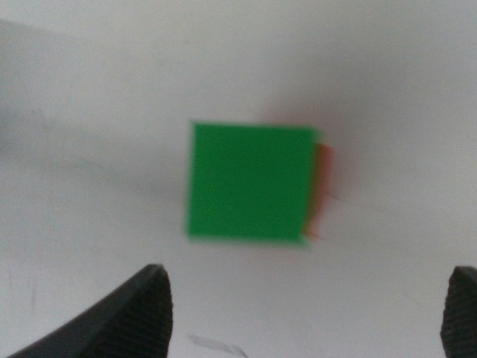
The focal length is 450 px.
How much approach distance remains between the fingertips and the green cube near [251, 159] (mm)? 59 millimetres ahead.
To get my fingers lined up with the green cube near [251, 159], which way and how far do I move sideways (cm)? 1.8 centimetres left, approximately.
